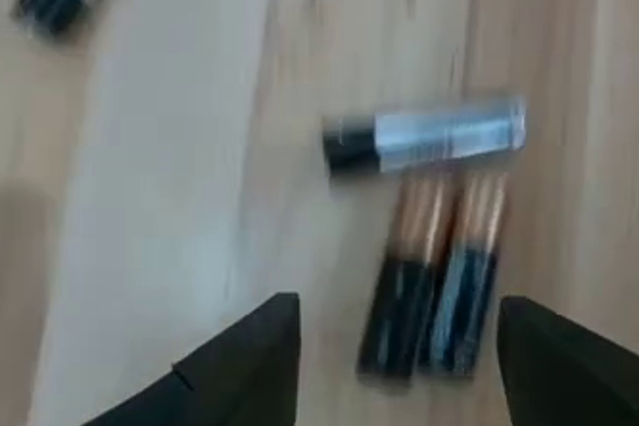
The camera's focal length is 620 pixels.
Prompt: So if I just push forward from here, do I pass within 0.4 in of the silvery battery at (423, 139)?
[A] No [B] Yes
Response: [A] No

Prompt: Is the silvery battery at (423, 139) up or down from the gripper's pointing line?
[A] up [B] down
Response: [A] up

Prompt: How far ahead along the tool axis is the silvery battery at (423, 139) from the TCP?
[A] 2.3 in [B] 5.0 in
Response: [A] 2.3 in

